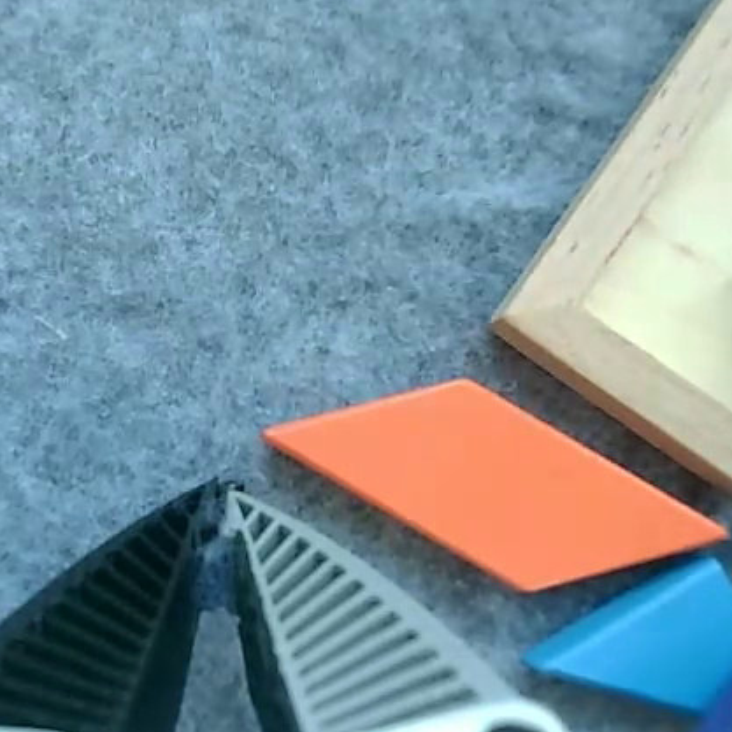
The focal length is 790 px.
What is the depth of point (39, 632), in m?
0.09
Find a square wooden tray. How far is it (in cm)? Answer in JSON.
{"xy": [636, 304], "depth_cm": 13.2}
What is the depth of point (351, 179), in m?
0.14
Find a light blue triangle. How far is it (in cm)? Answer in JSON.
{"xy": [671, 641], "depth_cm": 12.2}
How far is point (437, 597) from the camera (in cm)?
13.1
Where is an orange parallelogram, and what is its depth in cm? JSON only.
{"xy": [448, 457], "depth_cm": 12.4}
